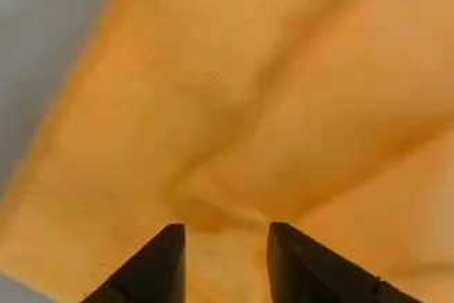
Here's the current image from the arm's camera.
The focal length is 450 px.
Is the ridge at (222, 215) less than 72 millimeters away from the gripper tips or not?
Yep
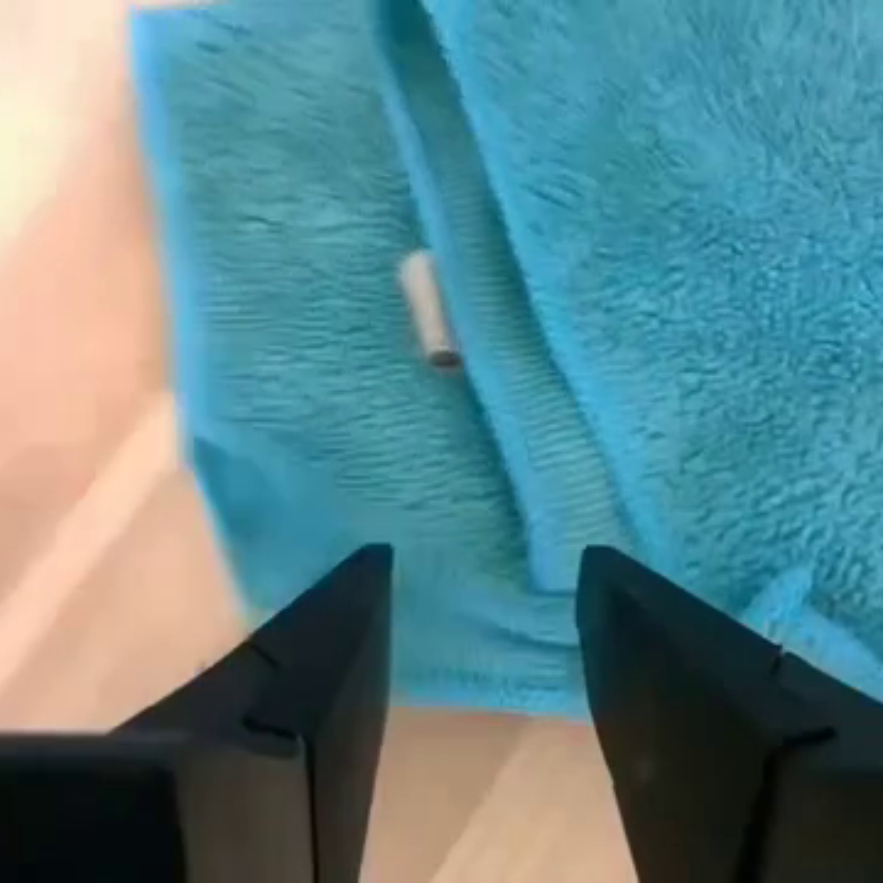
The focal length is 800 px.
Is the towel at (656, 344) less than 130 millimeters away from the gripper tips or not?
Yep
